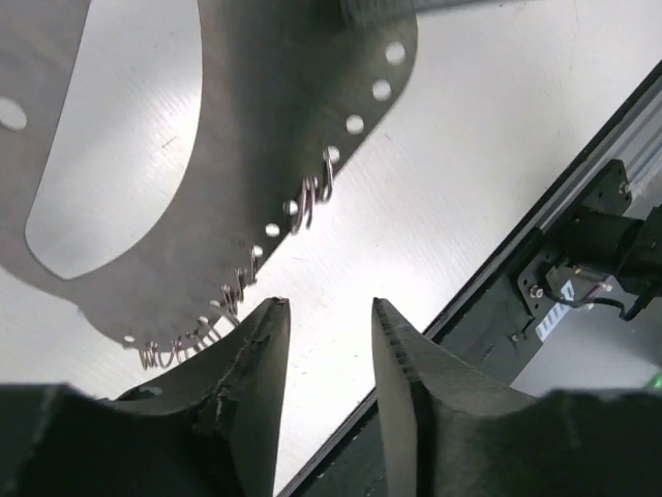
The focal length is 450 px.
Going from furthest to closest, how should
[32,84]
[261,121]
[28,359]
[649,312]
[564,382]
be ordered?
1. [649,312]
2. [564,382]
3. [28,359]
4. [32,84]
5. [261,121]

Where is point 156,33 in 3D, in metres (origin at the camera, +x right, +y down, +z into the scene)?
(-0.100, -0.123, 0.258)

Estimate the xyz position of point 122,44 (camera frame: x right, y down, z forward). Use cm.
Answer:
(-11.7, -11.4, 25.1)

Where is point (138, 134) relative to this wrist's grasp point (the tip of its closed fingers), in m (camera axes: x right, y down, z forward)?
(-0.113, -0.087, 0.116)

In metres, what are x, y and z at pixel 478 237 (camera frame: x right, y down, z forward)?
(0.139, -0.010, 0.423)

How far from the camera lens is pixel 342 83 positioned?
4.08 inches

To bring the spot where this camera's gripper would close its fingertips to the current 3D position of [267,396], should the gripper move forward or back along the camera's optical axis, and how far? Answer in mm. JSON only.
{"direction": "back", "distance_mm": 43}

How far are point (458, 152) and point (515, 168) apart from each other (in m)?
0.077

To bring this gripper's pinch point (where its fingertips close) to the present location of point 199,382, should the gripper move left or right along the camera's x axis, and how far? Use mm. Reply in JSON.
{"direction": "left", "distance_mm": 22}

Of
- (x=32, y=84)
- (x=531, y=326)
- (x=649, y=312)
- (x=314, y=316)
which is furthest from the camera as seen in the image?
(x=649, y=312)

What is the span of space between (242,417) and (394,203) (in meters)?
0.302

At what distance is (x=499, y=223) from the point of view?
43.2 centimetres

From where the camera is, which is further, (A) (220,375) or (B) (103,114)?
(B) (103,114)

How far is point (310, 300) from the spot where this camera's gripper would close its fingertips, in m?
0.202

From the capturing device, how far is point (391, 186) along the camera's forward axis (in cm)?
36.1

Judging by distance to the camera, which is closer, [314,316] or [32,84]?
[32,84]

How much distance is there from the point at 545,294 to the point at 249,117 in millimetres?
464

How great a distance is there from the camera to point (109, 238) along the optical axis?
0.885ft

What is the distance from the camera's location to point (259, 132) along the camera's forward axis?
112 millimetres

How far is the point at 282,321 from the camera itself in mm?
134

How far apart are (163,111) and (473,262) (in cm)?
30.0

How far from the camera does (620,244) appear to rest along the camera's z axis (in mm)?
432

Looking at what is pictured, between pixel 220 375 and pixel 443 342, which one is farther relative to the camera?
pixel 443 342

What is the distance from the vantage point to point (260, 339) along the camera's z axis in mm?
104

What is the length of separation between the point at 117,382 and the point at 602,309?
22.04 inches

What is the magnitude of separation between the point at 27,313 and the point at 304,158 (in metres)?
0.229

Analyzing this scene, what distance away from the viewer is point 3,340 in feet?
0.837
